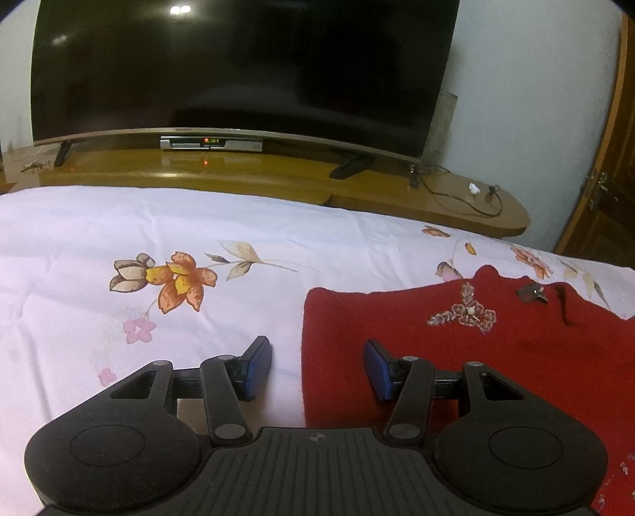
Question: does the camera sit more than 0.3 m from the red knitted sweater at [516, 357]
True or false?
Answer: false

Question: How far would I have to move to get from the pale floral sheet at [119, 238] to the low wooden TV bench at [278, 175] in a straight line? A rough figure will do. Tell me briefly.
Answer: 0.45 m or so.

Question: How much distance separates the camera from the pale floral sheet at [119, 238]? A rough figure will do. Tell me briefly.
Answer: It's 0.19 m away.

Question: Is the low wooden TV bench at [278, 175] nearer to the point the photo was taken from than the surface at [535, 277]? True or false?
Answer: false

